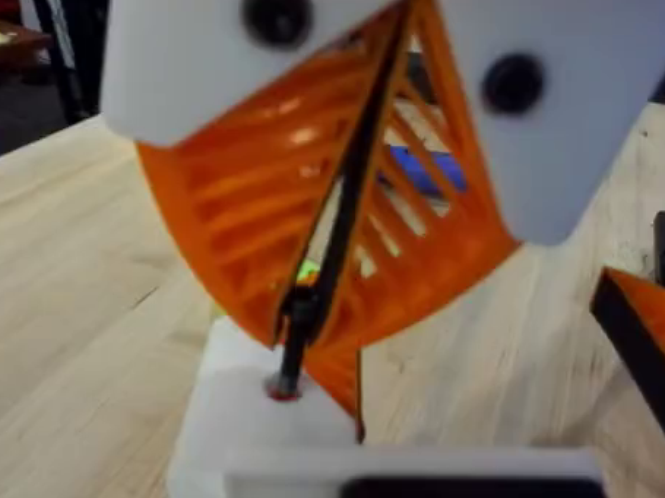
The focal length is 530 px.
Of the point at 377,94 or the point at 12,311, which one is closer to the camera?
the point at 377,94

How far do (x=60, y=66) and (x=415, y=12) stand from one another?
2917mm

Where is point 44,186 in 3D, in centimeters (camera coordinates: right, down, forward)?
(-30.3, -6.6, 57.3)

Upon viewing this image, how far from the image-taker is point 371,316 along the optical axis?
14.2 centimetres

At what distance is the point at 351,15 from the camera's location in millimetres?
97

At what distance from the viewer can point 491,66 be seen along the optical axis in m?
0.101

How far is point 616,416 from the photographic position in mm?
342

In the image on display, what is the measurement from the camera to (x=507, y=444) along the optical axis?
0.324 m

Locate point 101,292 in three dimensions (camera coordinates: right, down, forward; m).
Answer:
(-0.186, 0.035, 0.435)

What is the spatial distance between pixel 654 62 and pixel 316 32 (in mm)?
64

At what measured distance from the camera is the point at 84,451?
0.317 m

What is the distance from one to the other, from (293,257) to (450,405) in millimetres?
252

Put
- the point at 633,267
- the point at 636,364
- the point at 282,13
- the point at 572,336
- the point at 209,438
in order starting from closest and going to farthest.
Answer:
1. the point at 282,13
2. the point at 209,438
3. the point at 636,364
4. the point at 572,336
5. the point at 633,267

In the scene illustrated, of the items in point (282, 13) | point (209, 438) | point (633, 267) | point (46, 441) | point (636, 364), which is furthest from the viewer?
point (633, 267)

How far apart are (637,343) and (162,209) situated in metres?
0.148

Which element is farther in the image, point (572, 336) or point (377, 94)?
point (572, 336)

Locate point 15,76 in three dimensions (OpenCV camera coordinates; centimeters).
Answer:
(-209.0, -113.7, 360.5)

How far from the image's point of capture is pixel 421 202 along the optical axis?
12.4 centimetres

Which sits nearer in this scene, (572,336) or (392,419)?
(392,419)

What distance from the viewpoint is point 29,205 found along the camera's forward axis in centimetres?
54.2

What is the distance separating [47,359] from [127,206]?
20.7 cm

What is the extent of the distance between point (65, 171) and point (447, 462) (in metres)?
0.610

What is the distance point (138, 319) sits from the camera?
0.410 m
